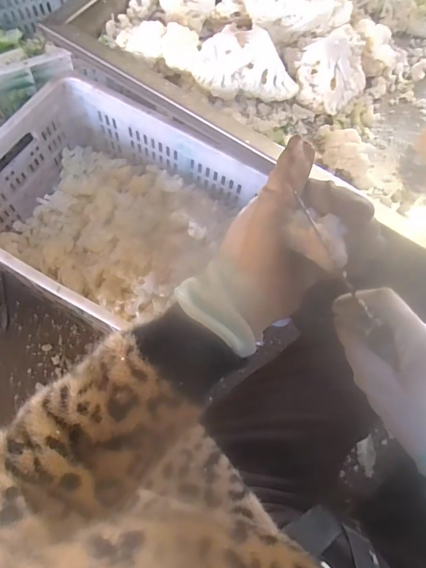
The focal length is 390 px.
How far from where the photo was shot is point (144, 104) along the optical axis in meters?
0.648

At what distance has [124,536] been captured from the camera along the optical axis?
16.8 centimetres

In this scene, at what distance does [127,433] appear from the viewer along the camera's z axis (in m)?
0.246

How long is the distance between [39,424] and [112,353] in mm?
64

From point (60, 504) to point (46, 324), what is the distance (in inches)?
24.01

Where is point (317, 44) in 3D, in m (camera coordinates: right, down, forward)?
(0.130, -0.297, 0.479)

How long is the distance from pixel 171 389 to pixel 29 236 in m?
0.635

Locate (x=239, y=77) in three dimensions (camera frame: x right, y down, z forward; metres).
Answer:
(0.034, -0.259, 0.485)

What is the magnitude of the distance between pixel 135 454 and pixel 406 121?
55.3cm

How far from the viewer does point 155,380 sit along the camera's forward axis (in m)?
0.247

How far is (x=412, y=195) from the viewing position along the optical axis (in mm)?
499

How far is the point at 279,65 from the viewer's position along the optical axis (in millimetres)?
482

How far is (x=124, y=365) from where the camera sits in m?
0.249

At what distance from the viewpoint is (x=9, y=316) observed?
2.566 feet

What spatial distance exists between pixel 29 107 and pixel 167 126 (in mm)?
231

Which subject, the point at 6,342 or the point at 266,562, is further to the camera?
the point at 6,342

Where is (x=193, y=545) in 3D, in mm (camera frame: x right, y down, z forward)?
(-10, 136, 201)

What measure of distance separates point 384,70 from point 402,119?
0.071 metres

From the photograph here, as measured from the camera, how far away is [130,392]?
0.245 m

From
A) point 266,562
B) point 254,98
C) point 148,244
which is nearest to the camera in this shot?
point 266,562

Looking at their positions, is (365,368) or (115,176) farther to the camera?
(115,176)

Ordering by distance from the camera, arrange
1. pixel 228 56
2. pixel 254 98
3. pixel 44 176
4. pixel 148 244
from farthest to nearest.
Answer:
pixel 44 176 → pixel 148 244 → pixel 254 98 → pixel 228 56

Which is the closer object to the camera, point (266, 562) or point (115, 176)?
point (266, 562)
